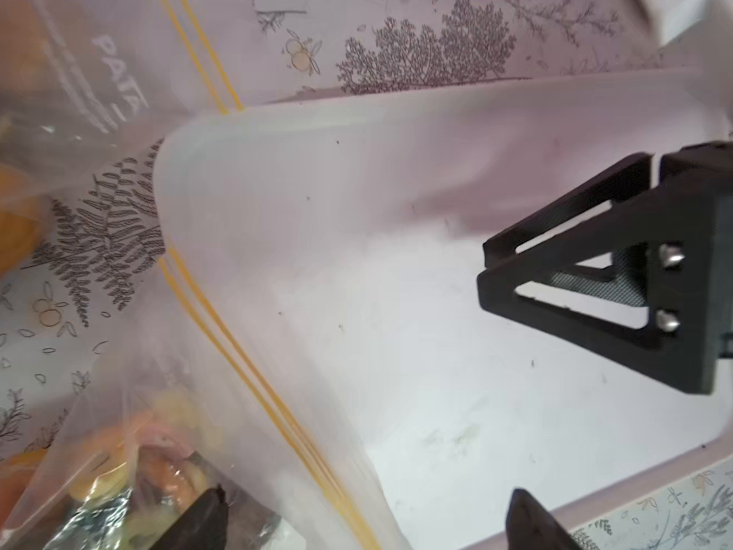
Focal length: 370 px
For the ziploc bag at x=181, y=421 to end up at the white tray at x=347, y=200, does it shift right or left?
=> right
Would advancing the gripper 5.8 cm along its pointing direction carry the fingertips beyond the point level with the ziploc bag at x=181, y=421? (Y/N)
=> N
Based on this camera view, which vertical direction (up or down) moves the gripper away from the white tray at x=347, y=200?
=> down
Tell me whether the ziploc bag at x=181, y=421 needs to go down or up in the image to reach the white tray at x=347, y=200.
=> up
